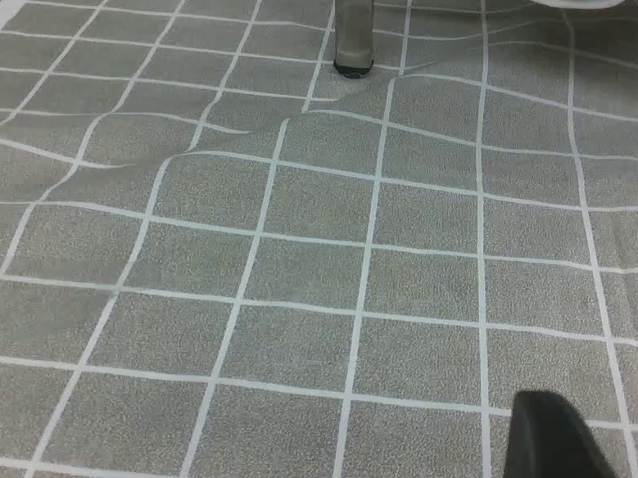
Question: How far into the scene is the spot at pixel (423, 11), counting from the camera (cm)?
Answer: approx. 47.7 centimetres

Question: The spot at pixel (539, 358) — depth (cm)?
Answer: approx. 27.0 centimetres

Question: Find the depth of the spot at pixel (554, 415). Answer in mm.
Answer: approx. 103 millimetres

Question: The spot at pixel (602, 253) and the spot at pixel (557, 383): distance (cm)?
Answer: approx. 7.7 centimetres

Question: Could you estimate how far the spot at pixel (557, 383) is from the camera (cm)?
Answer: approx. 26.2 centimetres

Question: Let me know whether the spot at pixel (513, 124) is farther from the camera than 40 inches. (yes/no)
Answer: no

